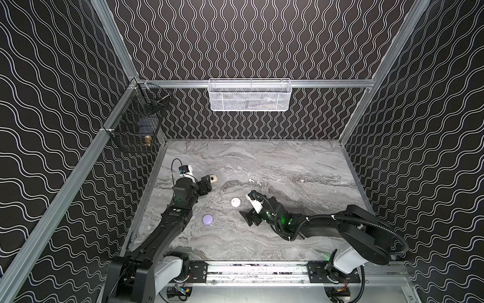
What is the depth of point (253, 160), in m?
1.12
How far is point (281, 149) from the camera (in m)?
1.19
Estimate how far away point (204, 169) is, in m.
1.08
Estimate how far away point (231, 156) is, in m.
1.15
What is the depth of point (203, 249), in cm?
82.3
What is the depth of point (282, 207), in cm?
67.0
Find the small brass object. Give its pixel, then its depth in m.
(148, 138), 0.832 m
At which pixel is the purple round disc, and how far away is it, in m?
(207, 219), 0.889 m
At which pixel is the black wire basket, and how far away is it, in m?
(139, 121), 0.925 m
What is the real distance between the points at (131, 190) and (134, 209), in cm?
10.9
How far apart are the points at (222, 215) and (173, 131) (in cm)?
65.7
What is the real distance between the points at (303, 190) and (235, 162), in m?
0.41
